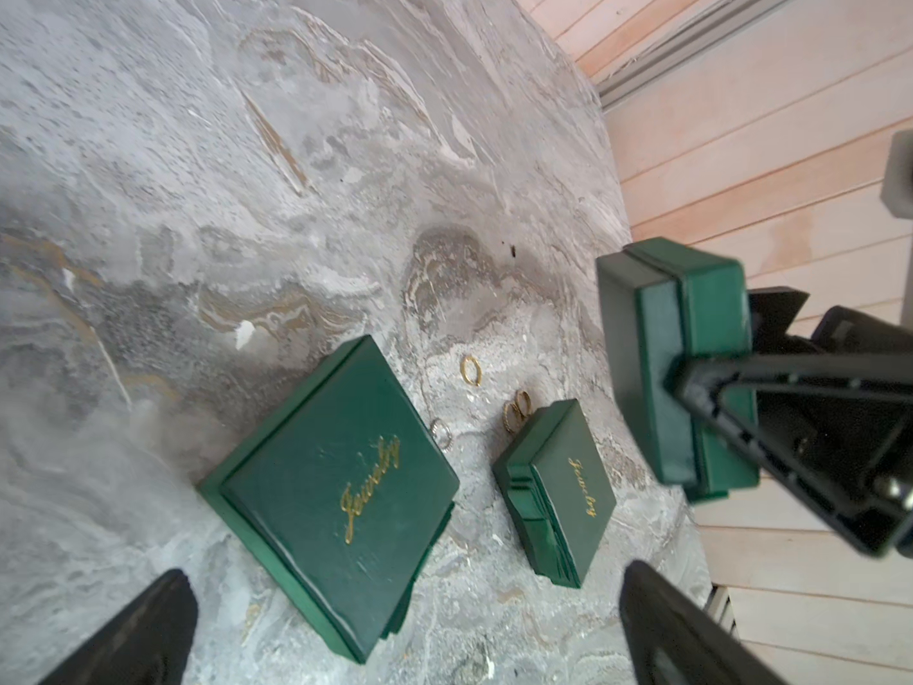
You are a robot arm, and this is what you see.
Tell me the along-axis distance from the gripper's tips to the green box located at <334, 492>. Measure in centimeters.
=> 5.6
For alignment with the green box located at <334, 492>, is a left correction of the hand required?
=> Yes
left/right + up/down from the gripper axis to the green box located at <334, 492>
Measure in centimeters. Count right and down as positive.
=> -2.6, 3.1
